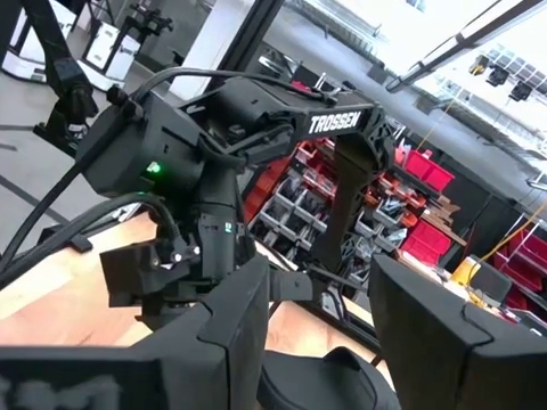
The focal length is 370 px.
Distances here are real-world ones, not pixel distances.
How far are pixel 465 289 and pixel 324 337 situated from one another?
2.097m

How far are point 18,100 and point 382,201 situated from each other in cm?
289.1

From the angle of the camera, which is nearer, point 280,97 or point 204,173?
point 204,173

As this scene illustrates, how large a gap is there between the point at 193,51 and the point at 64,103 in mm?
4578

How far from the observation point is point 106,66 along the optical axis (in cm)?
382.1

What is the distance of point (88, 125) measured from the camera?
75.2 centimetres

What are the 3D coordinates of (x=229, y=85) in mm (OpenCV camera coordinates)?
(-38, -104, 324)

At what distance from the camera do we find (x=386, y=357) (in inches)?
3.55

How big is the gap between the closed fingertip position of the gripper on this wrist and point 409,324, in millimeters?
36

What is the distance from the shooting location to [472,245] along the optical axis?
469.3cm

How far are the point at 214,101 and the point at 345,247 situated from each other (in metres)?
0.419

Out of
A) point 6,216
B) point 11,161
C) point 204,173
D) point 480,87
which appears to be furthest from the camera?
point 480,87

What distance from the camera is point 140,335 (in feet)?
1.411

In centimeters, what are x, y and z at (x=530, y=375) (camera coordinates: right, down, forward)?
(3.2, 2.1, 4.4)

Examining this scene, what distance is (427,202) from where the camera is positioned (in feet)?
7.433

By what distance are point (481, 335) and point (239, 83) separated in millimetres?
305

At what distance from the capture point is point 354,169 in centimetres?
53.0

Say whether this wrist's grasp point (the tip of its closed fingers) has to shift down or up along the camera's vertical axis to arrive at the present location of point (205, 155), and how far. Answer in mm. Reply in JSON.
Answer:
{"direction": "up", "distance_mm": 57}

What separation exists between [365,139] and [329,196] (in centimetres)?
178.6

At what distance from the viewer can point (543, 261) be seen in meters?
4.423

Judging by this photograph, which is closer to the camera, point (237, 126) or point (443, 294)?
point (443, 294)

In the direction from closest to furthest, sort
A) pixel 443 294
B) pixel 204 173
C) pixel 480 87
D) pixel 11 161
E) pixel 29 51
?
pixel 443 294, pixel 204 173, pixel 11 161, pixel 29 51, pixel 480 87

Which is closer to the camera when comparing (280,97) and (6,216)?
(280,97)

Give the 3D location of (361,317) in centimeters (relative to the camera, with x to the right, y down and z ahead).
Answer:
(20.0, 25.4, 82.3)

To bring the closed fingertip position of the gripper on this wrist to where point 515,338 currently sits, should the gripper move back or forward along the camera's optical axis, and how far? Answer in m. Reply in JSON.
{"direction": "back", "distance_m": 0.051}

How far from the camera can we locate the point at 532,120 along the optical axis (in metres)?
4.203

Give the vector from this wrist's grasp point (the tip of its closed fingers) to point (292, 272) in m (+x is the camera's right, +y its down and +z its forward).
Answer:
(0.001, 0.029, 0.155)
